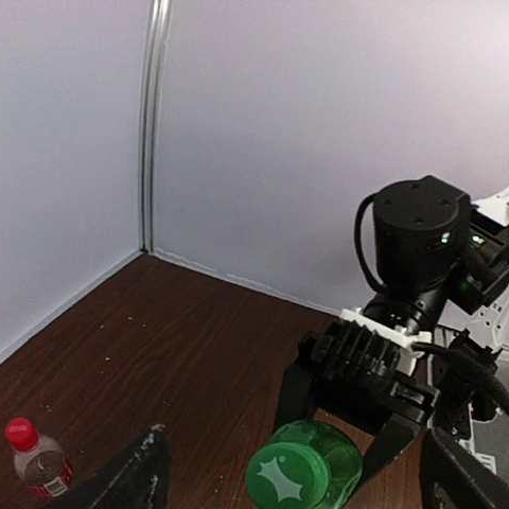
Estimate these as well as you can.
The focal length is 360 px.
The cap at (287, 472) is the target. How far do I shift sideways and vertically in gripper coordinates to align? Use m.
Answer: It's 0.003 meters left and 0.050 meters down in the gripper's frame.
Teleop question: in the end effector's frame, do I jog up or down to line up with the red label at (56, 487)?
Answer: Move the gripper down.
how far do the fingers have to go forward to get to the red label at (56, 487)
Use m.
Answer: 0.081 meters or so.
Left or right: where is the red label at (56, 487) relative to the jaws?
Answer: Looks like left.
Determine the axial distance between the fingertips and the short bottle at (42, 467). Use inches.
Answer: Approximately 3.3 inches.
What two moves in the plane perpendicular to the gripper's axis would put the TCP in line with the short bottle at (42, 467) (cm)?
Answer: Move 24.8 centimeters left and 20.0 centimeters down.
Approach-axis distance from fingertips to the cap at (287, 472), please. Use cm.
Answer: The cap at (287, 472): 2.3 centimeters.
